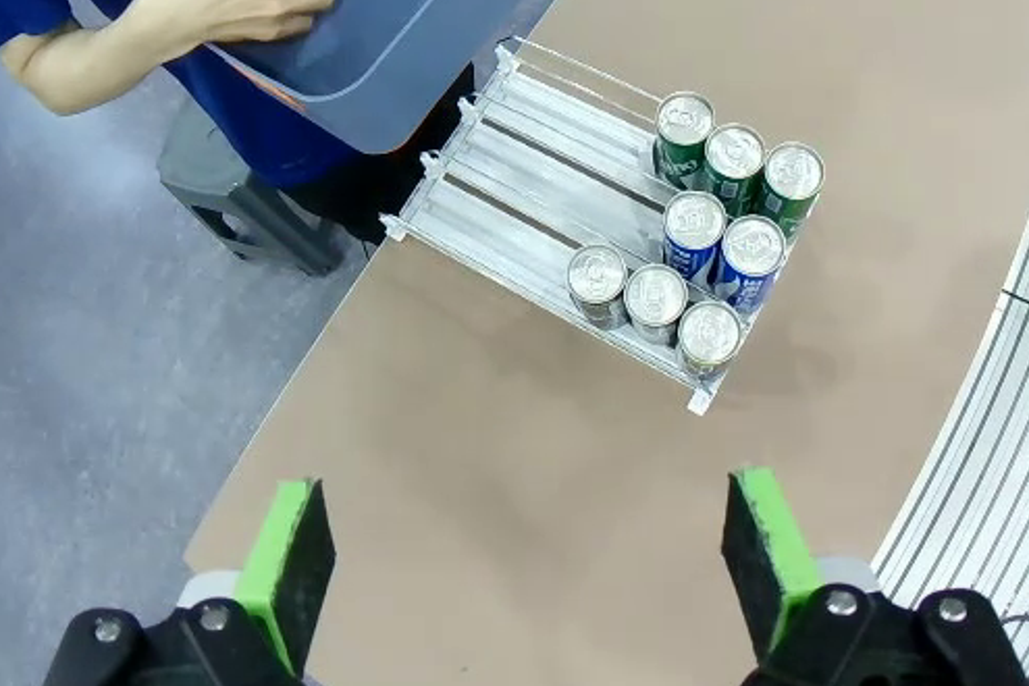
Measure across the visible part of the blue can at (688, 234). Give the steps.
Real size: about 4.6 cm
Endpoints: (665, 227), (718, 243)
Size in the image = sqrt((718 - 665)^2 + (243 - 227)^2) = 55 px
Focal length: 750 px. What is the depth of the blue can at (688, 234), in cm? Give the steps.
Depth = focal length * real size / size in the image = 750 * 4.6 / 55 = 62.7 cm
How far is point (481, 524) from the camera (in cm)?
69.0
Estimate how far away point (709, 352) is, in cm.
58.2
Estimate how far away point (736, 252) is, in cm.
58.4
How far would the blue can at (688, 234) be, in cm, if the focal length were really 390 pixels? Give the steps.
Depth = focal length * real size / size in the image = 390 * 4.6 / 55 = 32.6 cm
